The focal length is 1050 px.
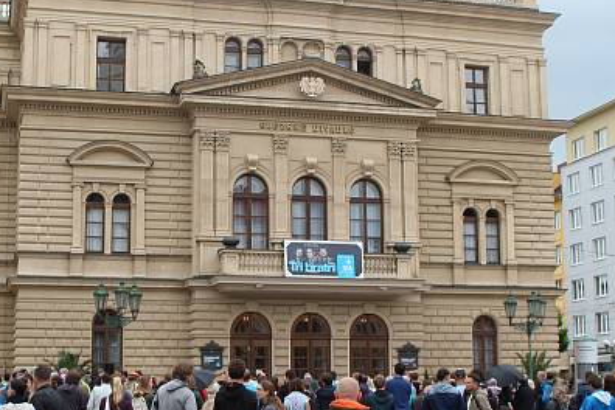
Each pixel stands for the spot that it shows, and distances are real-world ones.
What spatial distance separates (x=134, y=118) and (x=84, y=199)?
11.6 ft

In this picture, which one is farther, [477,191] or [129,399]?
[477,191]

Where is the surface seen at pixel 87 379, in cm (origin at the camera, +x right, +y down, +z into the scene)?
(-658, 523, 3099)

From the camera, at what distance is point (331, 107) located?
38974 mm

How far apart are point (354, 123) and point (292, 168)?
2977 millimetres

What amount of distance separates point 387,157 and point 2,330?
15845mm

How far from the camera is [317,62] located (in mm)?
38842

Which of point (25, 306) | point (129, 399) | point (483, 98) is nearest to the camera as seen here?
point (129, 399)

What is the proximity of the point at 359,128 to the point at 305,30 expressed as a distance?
5.08 m

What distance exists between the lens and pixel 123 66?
4002 centimetres

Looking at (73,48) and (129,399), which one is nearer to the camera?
(129,399)

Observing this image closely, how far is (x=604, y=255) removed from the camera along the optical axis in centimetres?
7186

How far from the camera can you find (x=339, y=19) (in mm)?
42696

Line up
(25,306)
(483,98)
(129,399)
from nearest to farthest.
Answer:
(129,399)
(25,306)
(483,98)

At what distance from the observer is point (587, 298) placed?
2883 inches

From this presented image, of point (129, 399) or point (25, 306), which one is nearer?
point (129, 399)

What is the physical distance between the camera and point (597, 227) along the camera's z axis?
73133 mm

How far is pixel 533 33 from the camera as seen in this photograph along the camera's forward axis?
44995 millimetres

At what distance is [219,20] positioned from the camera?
135 ft

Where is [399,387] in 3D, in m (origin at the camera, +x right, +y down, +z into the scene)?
(1.75, 3.47, 19.94)

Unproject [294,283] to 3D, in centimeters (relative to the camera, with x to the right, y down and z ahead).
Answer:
(-47, 274, 3668)

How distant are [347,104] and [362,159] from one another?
213 centimetres

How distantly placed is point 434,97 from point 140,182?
1235 centimetres
